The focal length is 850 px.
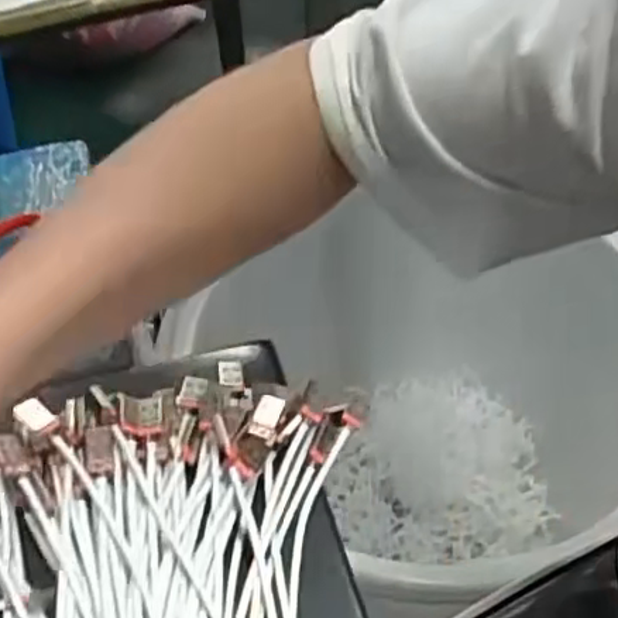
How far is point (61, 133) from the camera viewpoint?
1727 millimetres

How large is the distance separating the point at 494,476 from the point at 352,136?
89.1cm

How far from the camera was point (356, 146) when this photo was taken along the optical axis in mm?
369

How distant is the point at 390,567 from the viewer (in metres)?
0.705

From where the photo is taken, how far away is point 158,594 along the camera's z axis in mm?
345

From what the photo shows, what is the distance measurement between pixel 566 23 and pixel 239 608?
0.252 m

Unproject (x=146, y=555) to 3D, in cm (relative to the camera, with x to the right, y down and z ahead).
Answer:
(-7.0, 10.7, 35.9)

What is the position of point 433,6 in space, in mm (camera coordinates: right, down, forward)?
(50, -121, 361)

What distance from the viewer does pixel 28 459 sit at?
0.394 m

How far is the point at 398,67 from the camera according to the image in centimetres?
34.0

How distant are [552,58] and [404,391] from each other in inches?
38.00

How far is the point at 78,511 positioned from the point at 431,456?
88.0cm

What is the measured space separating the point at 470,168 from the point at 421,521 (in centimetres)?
92.9

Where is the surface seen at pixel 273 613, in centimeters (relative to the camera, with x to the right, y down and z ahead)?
(-1.5, 12.8, 34.6)

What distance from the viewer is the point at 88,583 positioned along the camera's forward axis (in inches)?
13.94

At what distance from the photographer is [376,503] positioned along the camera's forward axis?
1.215 meters

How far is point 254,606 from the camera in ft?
1.125

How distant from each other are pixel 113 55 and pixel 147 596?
5.378 feet
